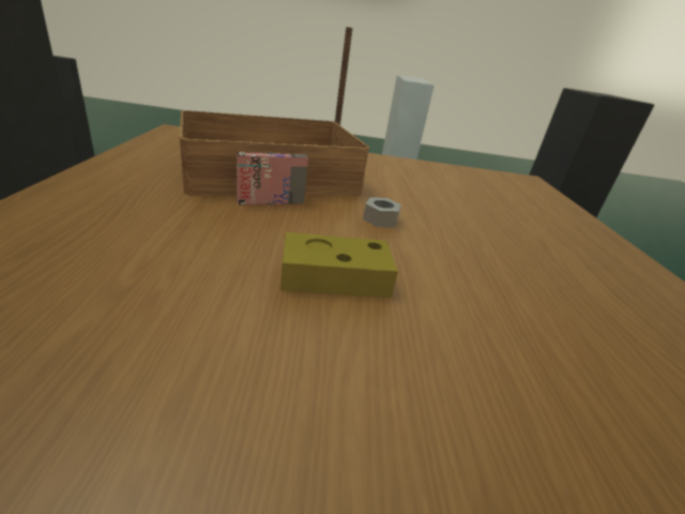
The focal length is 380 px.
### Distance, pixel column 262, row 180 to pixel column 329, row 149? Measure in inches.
3.7 inches.

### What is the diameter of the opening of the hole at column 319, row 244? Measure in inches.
0.9 inches.

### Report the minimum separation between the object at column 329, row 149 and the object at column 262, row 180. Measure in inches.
0.6 inches.

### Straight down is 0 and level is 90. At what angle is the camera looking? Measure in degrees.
60 degrees.

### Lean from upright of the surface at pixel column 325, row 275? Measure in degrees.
0 degrees.

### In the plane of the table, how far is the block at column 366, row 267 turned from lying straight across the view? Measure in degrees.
4 degrees.

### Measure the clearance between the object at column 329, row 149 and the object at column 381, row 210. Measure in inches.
2.1 inches.

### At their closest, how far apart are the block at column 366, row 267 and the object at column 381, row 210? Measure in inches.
3.3 inches.

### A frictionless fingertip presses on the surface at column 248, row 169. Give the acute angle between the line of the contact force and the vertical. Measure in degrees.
90 degrees.

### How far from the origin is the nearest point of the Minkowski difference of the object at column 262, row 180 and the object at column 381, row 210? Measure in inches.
3.0 inches.

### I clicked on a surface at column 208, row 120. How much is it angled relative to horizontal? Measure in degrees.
90 degrees.

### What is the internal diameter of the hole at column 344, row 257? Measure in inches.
0.5 inches.

